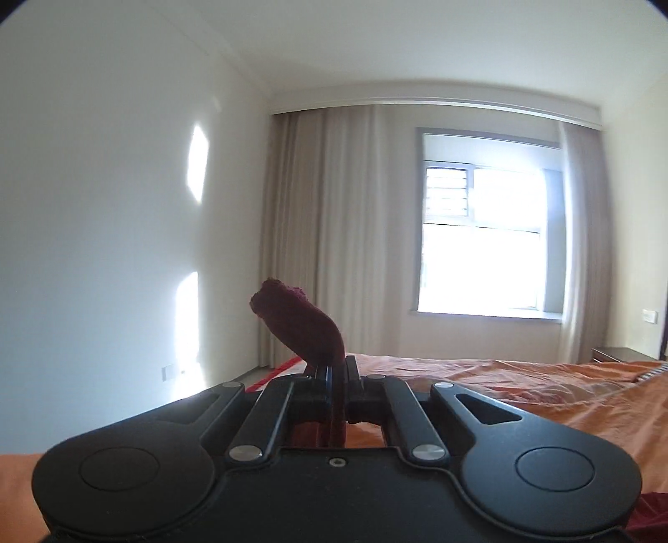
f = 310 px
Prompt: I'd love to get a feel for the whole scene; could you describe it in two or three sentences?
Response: This is a pale-walled bedroom with daylight coming through a window framed by long beige curtains, and patches of sun falling on the left wall. A bed with rumpled orange bedding spreads across the lower part of the view. In front, a black two-sided gripper is pinching some dark red cloth that sticks up and flops over to the left.

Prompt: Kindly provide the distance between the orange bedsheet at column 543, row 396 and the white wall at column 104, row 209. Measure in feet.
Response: ~6.1 feet

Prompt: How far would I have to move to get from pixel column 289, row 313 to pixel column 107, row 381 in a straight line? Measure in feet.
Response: ~5.4 feet

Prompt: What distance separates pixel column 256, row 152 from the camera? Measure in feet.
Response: ~8.3 feet

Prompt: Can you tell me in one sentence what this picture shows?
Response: A black gripper holds up a piece of dark red fabric over a bed with orange bedding in a sunlit bedroom.

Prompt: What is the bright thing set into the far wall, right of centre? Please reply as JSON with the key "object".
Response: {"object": "window"}

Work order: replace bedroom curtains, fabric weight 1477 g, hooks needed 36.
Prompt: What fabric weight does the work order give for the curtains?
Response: The work order gives a fabric weight of 1477 g.

